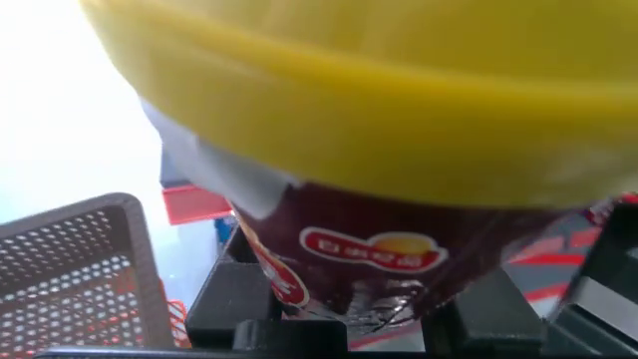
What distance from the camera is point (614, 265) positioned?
0.430m

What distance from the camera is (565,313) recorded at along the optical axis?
40.3 centimetres

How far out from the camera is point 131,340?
0.354 m

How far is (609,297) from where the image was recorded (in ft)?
1.328

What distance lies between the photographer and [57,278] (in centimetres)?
37.9

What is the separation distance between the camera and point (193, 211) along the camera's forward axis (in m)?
0.348

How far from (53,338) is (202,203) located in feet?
0.708

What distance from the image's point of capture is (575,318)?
40.0cm

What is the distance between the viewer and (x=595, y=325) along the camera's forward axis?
0.393m

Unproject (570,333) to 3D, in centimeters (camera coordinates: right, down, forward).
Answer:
(31.2, 18.6, 39.9)

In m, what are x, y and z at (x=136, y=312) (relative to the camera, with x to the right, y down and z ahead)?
(-0.207, 0.146, 0.366)

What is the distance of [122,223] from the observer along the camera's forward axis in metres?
0.383

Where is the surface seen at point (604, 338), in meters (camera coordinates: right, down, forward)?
(0.344, 0.187, 0.389)
